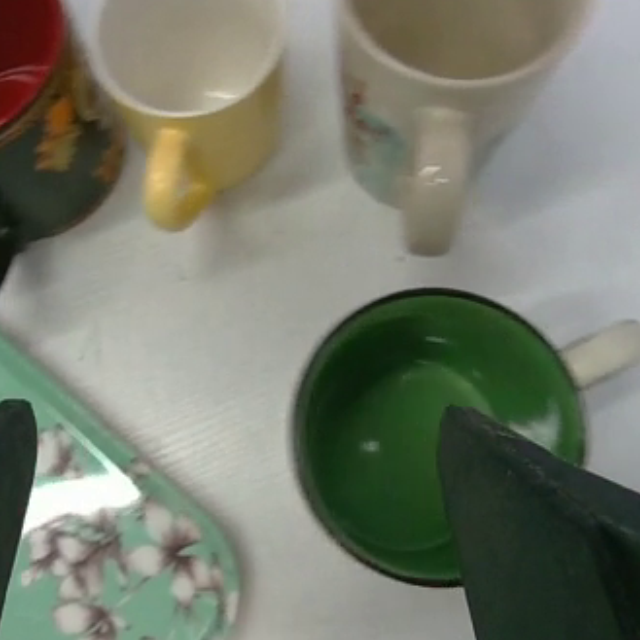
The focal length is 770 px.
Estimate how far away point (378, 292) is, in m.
0.384
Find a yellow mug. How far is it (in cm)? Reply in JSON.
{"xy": [191, 22], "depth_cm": 33.0}
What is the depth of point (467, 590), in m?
0.131
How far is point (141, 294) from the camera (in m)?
0.393
